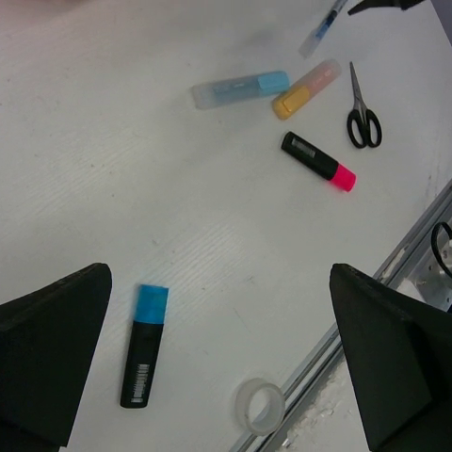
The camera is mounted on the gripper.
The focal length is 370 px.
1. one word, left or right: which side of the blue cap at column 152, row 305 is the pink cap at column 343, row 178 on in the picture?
Right.
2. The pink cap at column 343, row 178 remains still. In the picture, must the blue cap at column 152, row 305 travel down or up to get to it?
Up.
